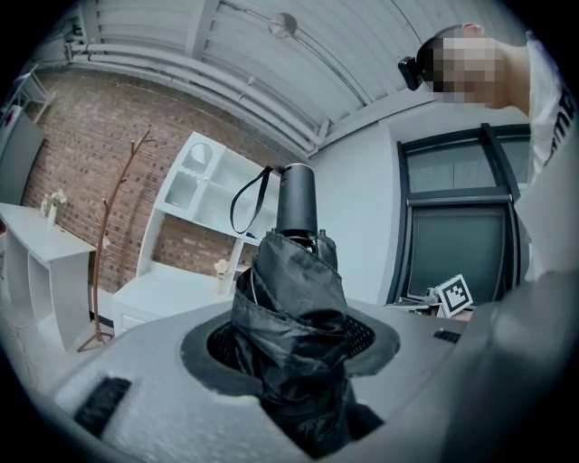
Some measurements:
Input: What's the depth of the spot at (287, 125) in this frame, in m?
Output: 1.300 m.
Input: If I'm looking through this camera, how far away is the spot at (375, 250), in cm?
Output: 80.8 cm.
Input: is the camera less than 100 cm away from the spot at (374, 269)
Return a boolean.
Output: True
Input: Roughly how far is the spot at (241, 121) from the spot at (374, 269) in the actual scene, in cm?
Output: 196.3 cm.
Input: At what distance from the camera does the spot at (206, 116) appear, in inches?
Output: 42.4 in.
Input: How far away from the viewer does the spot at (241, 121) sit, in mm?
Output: 1301 mm.
